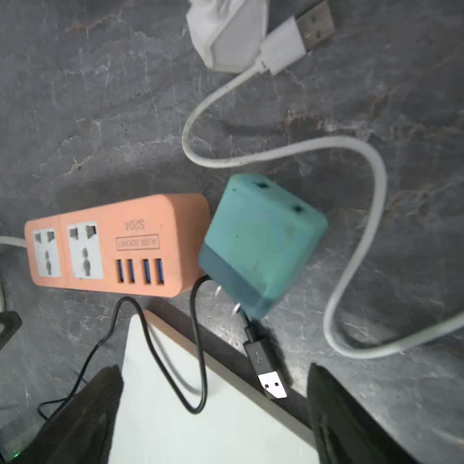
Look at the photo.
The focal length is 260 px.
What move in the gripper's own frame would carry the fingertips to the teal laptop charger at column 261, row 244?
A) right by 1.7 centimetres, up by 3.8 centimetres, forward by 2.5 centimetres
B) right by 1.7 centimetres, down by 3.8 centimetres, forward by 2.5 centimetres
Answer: A
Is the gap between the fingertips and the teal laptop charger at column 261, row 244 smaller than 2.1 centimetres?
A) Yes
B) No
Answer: B
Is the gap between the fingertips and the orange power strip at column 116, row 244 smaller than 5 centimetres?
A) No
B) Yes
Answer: A
